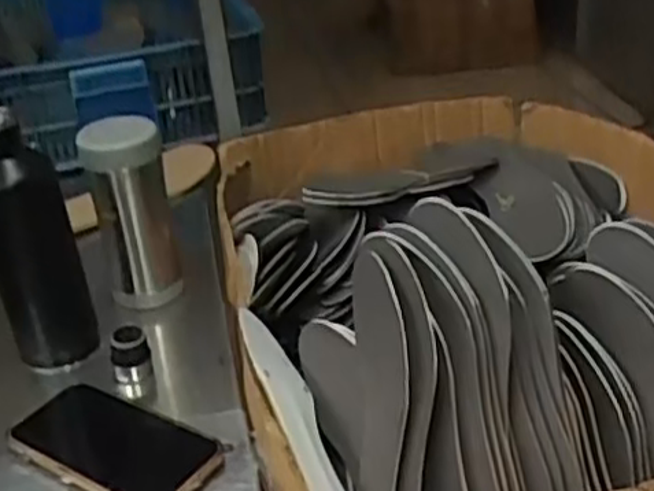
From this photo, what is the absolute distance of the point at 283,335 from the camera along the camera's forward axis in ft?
2.777

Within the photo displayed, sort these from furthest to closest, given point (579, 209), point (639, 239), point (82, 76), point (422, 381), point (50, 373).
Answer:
point (82, 76)
point (579, 209)
point (50, 373)
point (639, 239)
point (422, 381)

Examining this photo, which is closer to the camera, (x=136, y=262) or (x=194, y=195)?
(x=136, y=262)

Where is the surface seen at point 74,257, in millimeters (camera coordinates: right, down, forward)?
(-220, 10, 760)

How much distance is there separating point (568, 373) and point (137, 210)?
0.402 metres

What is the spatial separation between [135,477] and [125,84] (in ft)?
1.819

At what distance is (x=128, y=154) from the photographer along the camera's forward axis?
750mm

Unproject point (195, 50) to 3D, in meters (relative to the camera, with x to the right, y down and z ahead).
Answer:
(-0.155, -0.231, 1.023)

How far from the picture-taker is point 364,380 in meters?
0.635

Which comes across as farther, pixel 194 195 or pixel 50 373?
pixel 194 195

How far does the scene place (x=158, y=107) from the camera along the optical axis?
1.107m

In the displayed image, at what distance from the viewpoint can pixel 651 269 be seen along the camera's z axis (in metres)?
0.662

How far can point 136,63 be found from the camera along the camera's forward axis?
3.446 feet

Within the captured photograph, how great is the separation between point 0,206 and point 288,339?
0.297 metres

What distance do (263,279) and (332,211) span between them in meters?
0.113

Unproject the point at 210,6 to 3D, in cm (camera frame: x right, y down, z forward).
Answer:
(-13.3, -27.3, 98.7)

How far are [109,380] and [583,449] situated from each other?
38.9cm

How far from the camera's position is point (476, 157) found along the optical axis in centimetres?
95.5

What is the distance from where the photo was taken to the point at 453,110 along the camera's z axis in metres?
1.078

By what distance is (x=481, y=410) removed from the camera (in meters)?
0.593

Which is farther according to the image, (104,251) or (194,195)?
(194,195)

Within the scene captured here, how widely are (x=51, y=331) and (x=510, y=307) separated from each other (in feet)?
1.277

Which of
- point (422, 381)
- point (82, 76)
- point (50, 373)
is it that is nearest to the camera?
point (422, 381)
